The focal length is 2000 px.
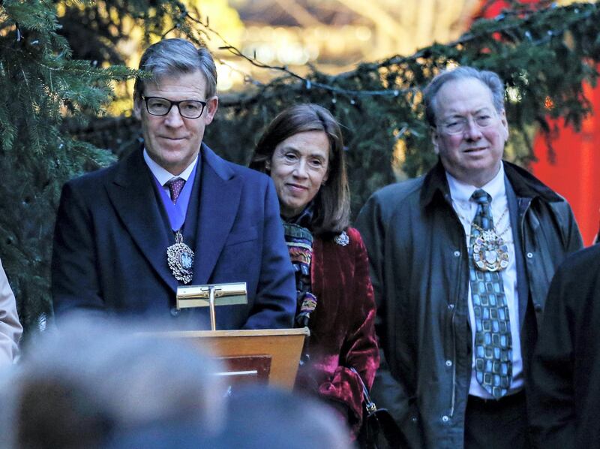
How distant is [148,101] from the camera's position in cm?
729

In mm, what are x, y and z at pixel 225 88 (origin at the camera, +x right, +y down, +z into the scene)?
(-549, -1001, 14727)

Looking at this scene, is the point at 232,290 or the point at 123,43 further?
the point at 123,43

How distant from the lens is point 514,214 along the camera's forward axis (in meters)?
8.93

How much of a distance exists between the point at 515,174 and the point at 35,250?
221 centimetres

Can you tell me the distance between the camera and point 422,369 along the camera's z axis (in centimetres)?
865

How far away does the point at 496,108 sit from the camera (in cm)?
927

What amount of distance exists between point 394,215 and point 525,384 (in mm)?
1431

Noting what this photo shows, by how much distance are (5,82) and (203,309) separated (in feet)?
3.57

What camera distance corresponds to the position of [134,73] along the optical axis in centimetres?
693

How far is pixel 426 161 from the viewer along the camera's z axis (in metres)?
12.2

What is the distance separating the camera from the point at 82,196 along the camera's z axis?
723 cm

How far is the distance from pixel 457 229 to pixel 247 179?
165 centimetres

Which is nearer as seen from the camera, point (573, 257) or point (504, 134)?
point (573, 257)

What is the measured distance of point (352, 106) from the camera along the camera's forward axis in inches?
471

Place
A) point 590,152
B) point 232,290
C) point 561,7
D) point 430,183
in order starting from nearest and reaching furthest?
point 232,290
point 430,183
point 561,7
point 590,152

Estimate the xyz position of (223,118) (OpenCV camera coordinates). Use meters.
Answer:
(-0.47, -0.66, 12.37)

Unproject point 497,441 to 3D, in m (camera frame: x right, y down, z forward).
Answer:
(0.83, 0.91, 8.44)

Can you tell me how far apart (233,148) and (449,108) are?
3.33 meters

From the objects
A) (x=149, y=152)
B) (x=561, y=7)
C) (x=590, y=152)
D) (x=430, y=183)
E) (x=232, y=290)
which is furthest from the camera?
(x=590, y=152)

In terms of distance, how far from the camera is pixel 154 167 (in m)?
7.38

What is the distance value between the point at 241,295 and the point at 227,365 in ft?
1.62

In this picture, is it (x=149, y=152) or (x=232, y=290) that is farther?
(x=149, y=152)
